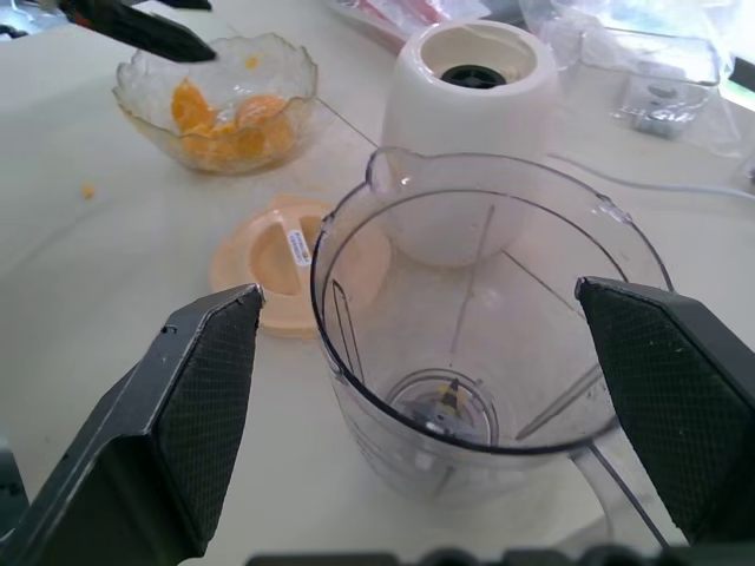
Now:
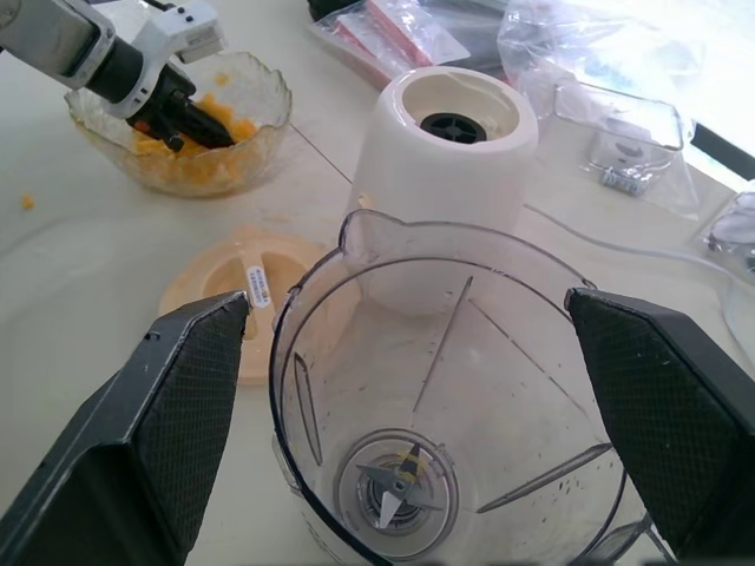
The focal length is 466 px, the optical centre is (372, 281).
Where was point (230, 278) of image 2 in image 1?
[273, 242]
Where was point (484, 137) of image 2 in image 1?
[503, 83]
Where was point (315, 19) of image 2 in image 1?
out of view
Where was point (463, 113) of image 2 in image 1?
[481, 64]
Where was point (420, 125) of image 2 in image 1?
[440, 77]
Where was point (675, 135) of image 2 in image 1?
[711, 70]
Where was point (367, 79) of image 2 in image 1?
[389, 49]
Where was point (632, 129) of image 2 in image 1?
[665, 69]
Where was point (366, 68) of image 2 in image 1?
[388, 38]
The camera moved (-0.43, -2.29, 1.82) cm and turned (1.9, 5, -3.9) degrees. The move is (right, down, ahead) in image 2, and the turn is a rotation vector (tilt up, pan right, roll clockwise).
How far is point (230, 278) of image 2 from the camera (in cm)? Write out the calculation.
Same point in image 1: (273, 242)
Lens distortion: small
With the camera's turn undone = (273, 242) rotated by (-1.9, -5, 3.9) degrees = (232, 249)
Parallax in y = 249 - 278 = -29 px
Pixels from centre = 249 - 281 = -32 px
Depth = (focal length * move down - pixels from centre * move ahead) / parallax = (466 * (-2.29) - (-32) * 1.82) / (-29) = (-1067.14 - (-58.24)) / (-29) = -1008.9 / (-29) = 34.8 cm
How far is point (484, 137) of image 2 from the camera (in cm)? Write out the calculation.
Same point in image 1: (503, 83)
Lens distortion: small
With the camera's turn undone = (503, 83) rotated by (-1.9, -5, 3.9) degrees = (471, 113)
Parallax in y = 113 - 137 = -24 px
Pixels from centre = 113 - 281 = -168 px
Depth = (focal length * move down - pixels from centre * move ahead) / parallax = (466 * (-2.29) - (-168) * 1.82) / (-24) = (-1067.14 - (-305.76)) / (-24) = -761.38 / (-24) = 31.7 cm
